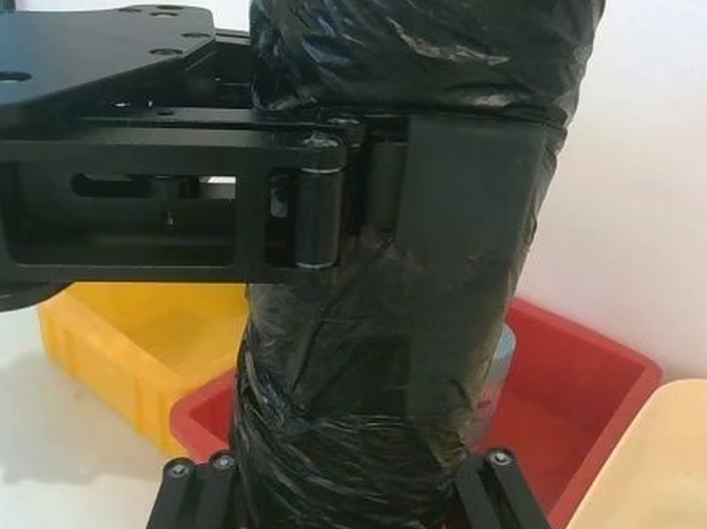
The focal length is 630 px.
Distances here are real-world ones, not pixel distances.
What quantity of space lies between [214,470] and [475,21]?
0.11m

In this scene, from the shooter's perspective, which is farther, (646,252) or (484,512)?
(646,252)

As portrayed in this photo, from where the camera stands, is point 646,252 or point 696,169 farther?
point 646,252

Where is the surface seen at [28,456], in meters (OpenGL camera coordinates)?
(-0.188, -0.111, -0.349)

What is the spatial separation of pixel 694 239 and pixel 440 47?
0.35 meters

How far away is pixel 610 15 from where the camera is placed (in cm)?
36.5

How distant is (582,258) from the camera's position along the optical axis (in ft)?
1.37

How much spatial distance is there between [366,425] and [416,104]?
0.193 ft

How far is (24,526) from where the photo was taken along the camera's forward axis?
0.31 metres

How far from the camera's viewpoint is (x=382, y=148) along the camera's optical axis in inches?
3.44

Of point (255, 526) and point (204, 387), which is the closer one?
point (255, 526)

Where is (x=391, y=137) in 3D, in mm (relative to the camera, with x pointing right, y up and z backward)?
(5, 18, -89)

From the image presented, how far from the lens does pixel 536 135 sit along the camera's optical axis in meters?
0.09

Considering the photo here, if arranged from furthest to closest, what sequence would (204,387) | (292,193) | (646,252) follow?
(646,252), (204,387), (292,193)

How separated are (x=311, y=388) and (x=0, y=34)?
0.08 meters

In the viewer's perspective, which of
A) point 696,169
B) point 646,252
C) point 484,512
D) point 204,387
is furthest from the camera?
point 646,252

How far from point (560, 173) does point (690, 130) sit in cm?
7.6

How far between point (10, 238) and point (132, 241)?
1.5 cm

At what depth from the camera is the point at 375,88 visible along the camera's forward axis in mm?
87

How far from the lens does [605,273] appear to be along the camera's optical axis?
1.349ft

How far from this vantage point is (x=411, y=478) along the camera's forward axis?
124mm

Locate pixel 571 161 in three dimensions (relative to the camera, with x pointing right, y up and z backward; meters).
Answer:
(0.136, 0.065, -0.403)

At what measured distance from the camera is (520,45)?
82 millimetres
